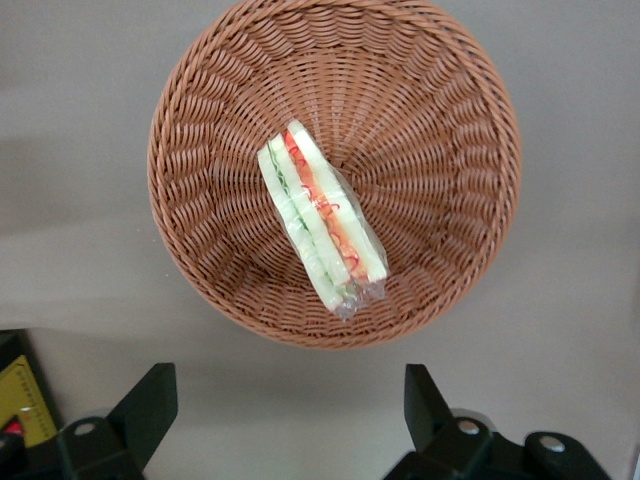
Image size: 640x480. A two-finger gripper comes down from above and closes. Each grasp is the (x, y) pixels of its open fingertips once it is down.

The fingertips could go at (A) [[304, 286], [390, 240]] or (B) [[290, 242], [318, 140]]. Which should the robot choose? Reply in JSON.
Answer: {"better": "A", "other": "slips"}

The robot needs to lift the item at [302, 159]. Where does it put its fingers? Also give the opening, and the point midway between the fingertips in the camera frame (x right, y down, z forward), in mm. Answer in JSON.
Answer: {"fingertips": [[293, 282], [382, 207]], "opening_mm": 84, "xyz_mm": [10, 1, 276]}

